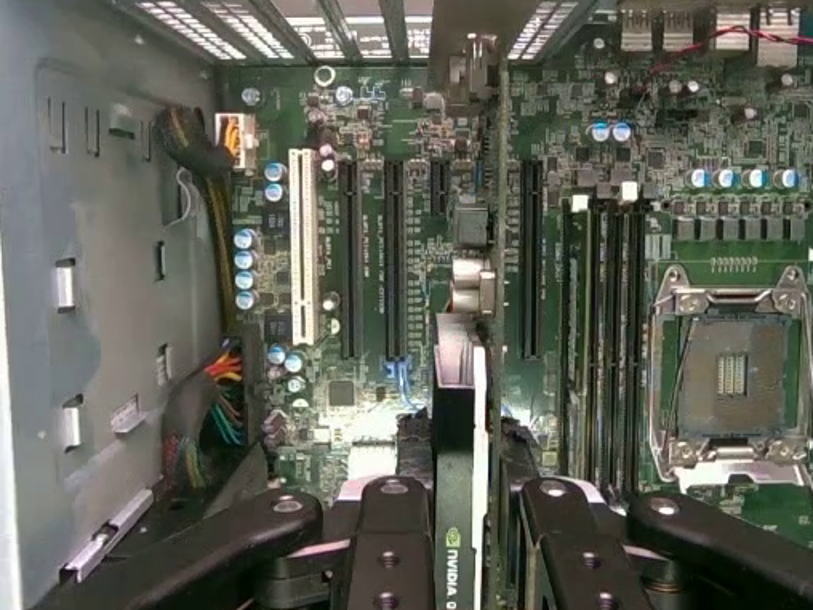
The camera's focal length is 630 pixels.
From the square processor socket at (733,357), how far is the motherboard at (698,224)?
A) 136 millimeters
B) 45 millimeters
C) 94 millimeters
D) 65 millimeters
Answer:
D
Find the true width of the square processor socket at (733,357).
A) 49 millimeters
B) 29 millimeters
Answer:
A
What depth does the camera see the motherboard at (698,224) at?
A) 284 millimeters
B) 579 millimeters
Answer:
A
